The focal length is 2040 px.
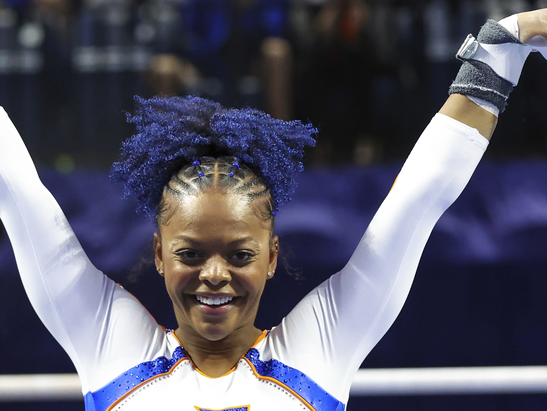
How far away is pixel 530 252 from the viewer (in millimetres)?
8261

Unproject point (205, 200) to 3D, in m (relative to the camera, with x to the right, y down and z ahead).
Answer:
(-0.10, -0.01, 3.15)

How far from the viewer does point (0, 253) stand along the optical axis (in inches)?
329

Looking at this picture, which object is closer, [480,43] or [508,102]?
[480,43]

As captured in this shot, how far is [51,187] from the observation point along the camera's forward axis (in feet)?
27.7

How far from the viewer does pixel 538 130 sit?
353 inches

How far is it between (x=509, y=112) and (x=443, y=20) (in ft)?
1.95

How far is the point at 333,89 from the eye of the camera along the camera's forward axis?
29.6 ft

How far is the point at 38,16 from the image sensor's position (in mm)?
9261

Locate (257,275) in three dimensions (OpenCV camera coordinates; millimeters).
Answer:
(-24, 109, 3187)

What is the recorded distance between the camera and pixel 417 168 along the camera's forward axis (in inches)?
129

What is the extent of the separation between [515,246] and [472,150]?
4998 millimetres

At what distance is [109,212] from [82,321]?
501 cm

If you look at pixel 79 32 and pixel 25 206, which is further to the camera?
pixel 79 32

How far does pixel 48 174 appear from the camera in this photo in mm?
8518

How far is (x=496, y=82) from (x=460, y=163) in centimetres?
16

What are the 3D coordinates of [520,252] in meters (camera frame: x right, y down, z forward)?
(0.99, 0.19, 8.25)

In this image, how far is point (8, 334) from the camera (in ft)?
27.5

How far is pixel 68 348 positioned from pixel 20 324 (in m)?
5.06

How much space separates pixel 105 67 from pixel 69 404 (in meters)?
1.63

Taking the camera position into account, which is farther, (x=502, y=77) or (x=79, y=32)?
(x=79, y=32)
